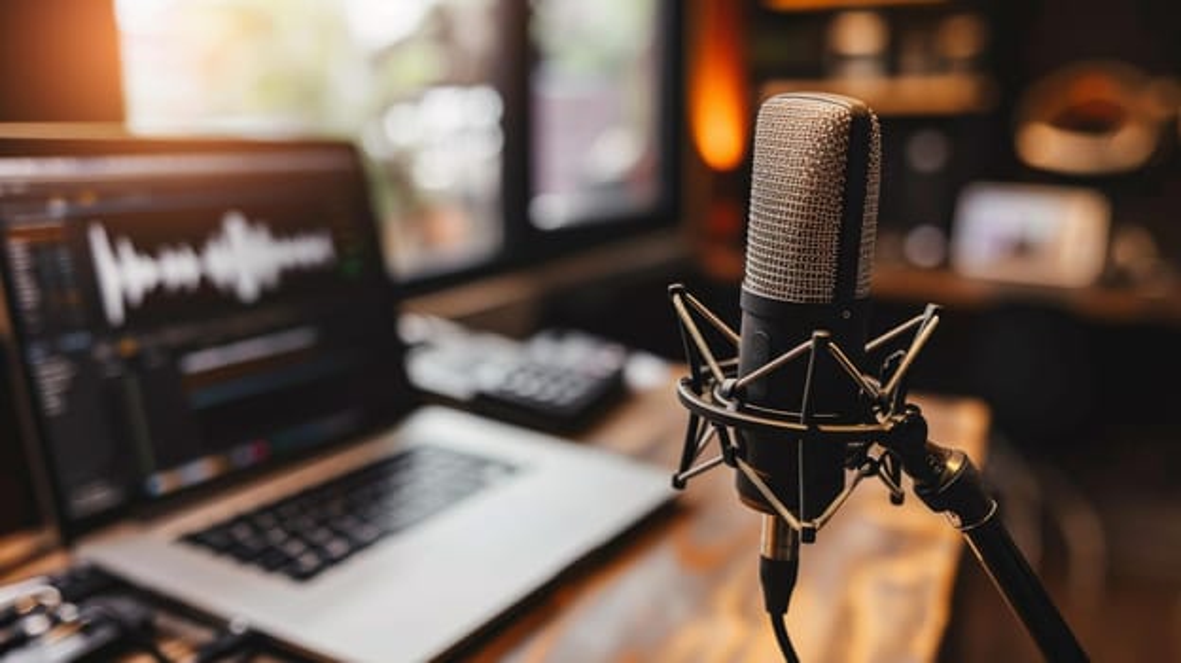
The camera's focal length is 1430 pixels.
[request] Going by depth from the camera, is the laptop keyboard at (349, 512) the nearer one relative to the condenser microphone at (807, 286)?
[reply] no
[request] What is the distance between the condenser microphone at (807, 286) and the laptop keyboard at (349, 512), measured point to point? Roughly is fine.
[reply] 39 centimeters
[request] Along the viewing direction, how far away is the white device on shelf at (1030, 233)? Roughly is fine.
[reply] 248 centimeters
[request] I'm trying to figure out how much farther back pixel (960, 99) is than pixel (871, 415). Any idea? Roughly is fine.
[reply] 212 centimeters
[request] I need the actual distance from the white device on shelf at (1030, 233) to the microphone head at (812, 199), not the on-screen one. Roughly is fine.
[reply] 201 centimeters
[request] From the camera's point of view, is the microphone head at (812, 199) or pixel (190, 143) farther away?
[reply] pixel (190, 143)
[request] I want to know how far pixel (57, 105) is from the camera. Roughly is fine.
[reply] 95 centimeters
